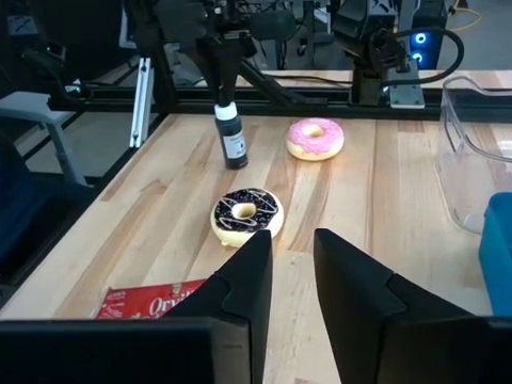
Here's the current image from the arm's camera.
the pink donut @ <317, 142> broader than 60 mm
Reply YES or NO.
YES
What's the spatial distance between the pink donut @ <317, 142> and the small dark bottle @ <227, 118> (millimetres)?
128 mm
